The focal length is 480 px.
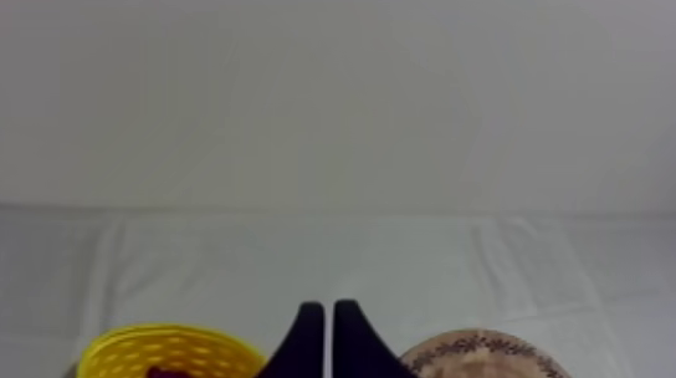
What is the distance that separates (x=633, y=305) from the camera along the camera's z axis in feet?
2.321

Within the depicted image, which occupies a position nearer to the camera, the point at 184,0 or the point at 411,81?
the point at 184,0

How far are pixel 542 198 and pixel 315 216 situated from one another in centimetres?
43.6

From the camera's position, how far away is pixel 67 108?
1.840 feet

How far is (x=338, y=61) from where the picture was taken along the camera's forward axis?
607 mm

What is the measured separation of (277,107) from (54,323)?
0.418 meters

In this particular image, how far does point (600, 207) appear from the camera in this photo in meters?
0.901

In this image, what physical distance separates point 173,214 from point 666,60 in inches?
34.57

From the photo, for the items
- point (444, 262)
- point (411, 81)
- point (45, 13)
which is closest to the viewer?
point (45, 13)

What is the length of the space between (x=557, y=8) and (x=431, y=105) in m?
0.240

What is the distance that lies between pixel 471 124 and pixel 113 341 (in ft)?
1.890

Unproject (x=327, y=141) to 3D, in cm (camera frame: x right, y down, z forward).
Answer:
(-1.5, -6.8, 68.6)

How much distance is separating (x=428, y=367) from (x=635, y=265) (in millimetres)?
492

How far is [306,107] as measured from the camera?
2.109 ft

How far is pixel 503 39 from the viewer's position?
0.627m

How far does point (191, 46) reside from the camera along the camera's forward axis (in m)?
0.551

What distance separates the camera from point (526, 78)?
0.678 m

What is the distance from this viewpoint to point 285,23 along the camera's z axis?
1.830 feet

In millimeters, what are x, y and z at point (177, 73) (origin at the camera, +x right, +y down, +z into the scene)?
(-201, -146, 570)

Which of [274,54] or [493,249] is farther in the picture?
[493,249]

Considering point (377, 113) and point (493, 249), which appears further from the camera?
point (493, 249)

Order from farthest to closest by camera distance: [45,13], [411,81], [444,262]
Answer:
1. [444,262]
2. [411,81]
3. [45,13]

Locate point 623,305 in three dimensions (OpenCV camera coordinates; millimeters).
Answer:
(491, 196, 703)
